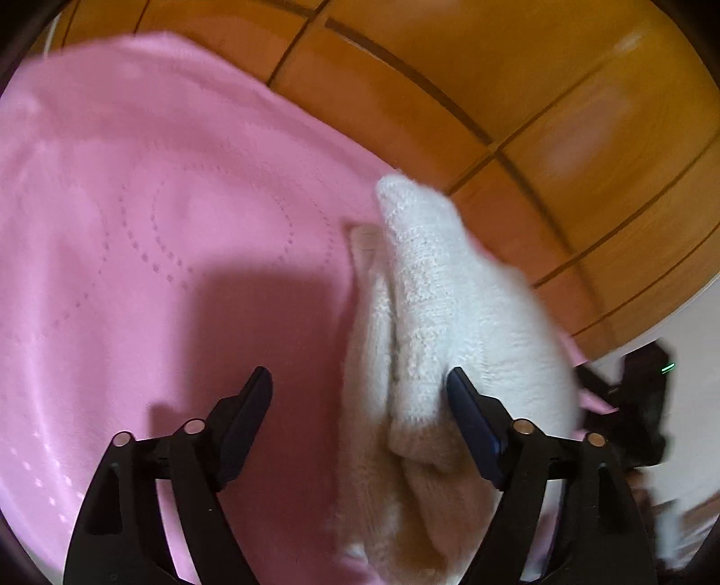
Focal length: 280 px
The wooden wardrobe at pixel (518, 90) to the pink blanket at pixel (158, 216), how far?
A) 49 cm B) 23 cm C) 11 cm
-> A
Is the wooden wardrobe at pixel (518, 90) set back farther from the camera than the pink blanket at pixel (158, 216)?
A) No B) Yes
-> B
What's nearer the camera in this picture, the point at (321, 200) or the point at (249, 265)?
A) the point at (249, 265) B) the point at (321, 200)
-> A
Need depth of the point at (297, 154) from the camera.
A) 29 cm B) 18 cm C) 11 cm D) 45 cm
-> A
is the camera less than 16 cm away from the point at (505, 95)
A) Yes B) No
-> B
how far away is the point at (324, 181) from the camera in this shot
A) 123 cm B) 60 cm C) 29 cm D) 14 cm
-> C
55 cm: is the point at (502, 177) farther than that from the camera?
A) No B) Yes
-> A
